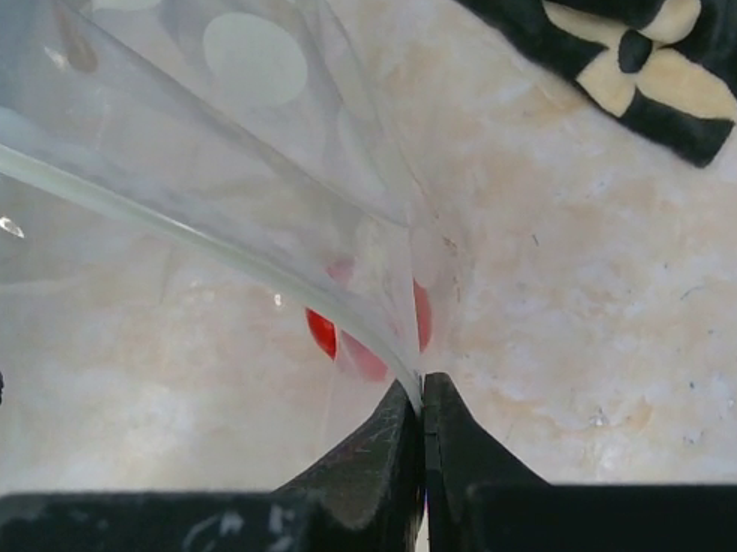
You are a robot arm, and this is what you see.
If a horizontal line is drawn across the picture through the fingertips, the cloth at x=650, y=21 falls above it.
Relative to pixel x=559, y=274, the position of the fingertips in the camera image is lower.
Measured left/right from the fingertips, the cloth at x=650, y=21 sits 13 cm to the right.
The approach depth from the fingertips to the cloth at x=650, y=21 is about 27 cm.
